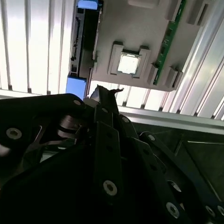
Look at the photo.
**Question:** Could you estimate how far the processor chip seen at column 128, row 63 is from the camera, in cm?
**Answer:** Looks like 32.4 centimetres.

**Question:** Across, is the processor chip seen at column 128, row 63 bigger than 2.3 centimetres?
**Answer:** Yes

